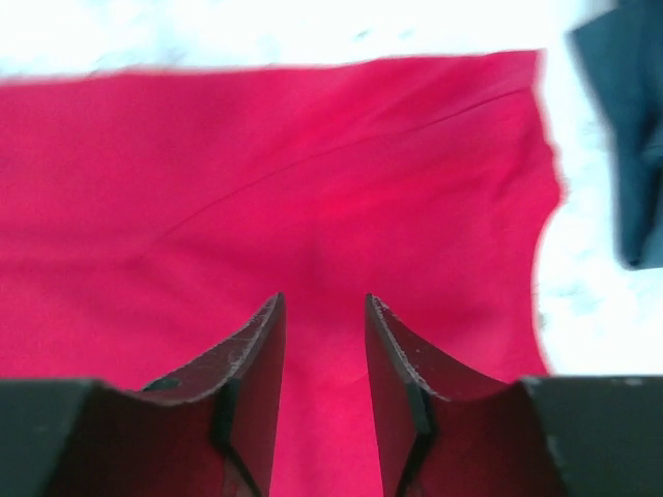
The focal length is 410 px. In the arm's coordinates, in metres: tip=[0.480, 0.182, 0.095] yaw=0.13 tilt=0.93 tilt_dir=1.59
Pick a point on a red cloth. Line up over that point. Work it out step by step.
Red cloth: pixel (169, 199)
Where the gripper would land: (305, 294)
Gap right in the picture ≈ -0.072 m
Gap up in the picture ≈ 0.051 m
Picture right, in the arm's axes = (cos(yaw), sin(yaw)) = (cos(0.13), sin(0.13)) = (0.992, 0.130)
Picture up, in the arm's axes = (-sin(yaw), cos(yaw)) = (-0.130, 0.992)
Move = gap right × picture right + gap up × picture up = -0.072 × (0.992, 0.130) + 0.051 × (-0.130, 0.992) = (-0.078, 0.041) m
New position = tip + move = (0.480, 0.182) + (-0.078, 0.041) = (0.402, 0.223) m
Length of the move = √((-0.078)² + 0.041²) = 0.088 m
Lined up before moving (within 0.02 m)? 0.088 ≥ 0.02, so no
